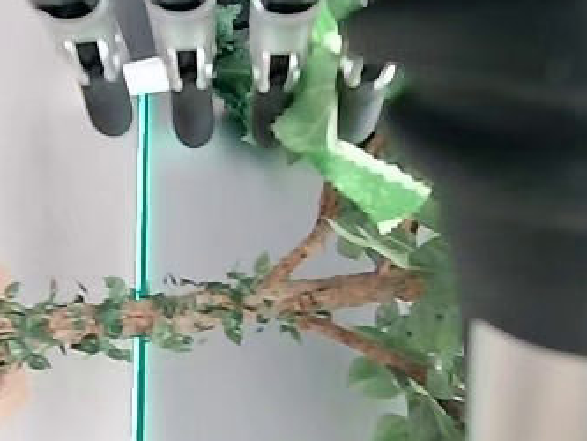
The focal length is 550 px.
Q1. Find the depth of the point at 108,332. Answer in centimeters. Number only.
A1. 54.1

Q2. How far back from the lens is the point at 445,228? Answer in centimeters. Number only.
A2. 7.6

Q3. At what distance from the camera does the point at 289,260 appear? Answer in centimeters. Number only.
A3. 57.8

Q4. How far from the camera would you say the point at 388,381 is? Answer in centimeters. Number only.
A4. 53.6

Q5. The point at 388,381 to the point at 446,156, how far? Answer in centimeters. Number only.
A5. 50.1

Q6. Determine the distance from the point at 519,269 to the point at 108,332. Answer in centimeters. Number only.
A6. 53.1

